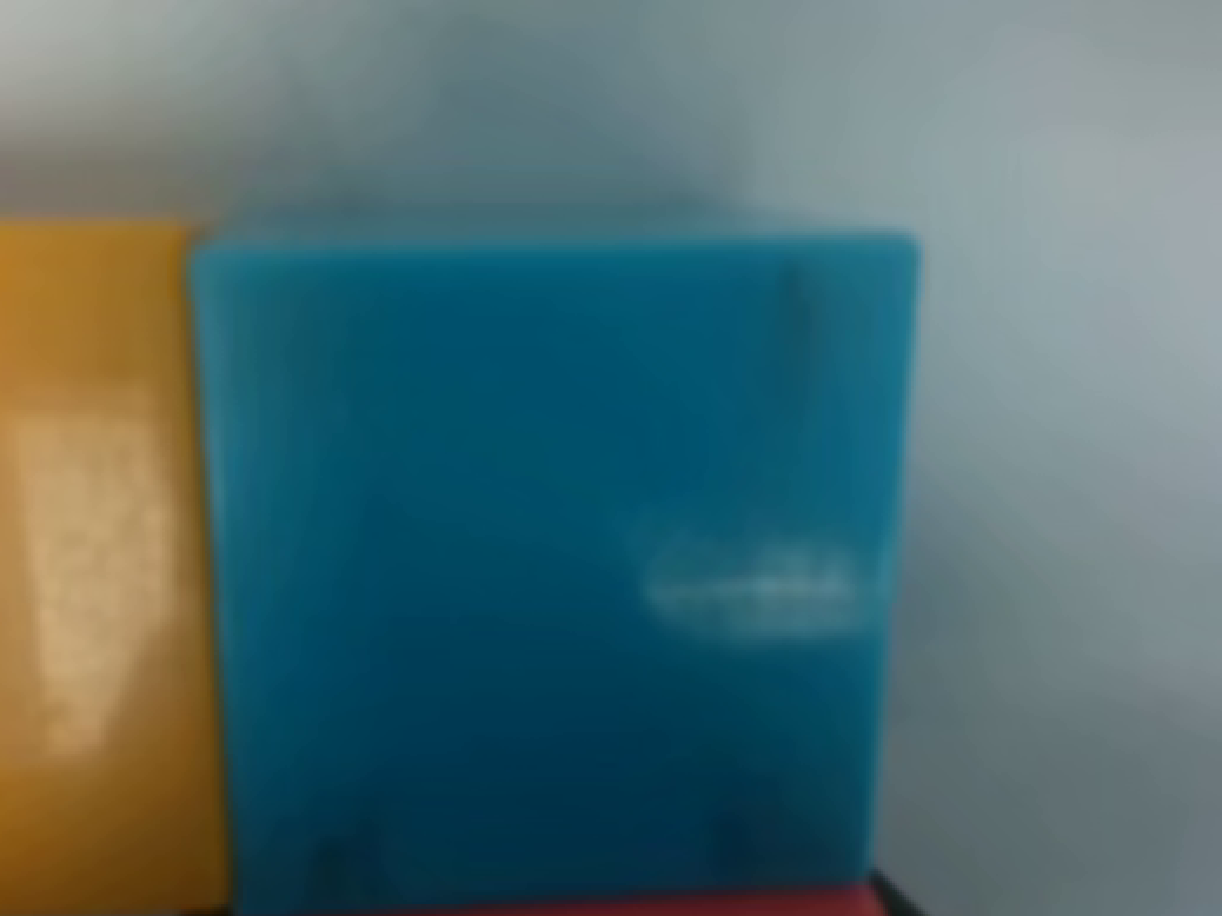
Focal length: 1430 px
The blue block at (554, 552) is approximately 0.041 metres in width.
